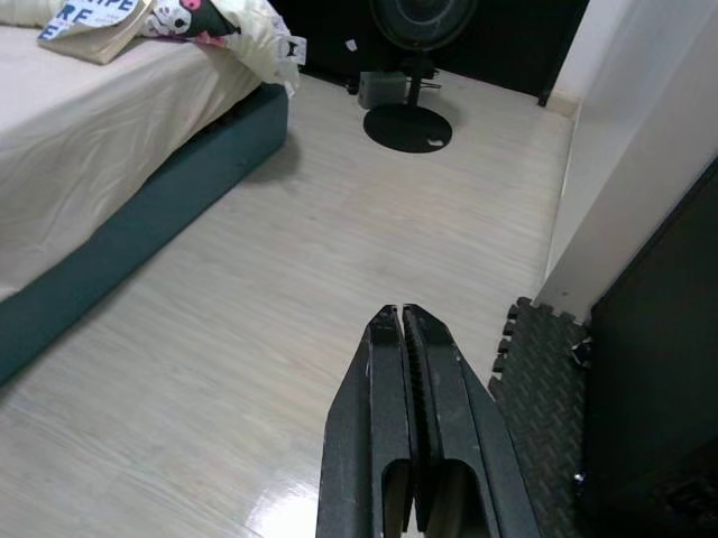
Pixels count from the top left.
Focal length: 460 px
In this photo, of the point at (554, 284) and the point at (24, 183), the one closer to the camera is the point at (24, 183).
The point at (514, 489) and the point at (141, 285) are one hundred twelve centimetres apart.
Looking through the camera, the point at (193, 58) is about ninety-seven centimetres away.
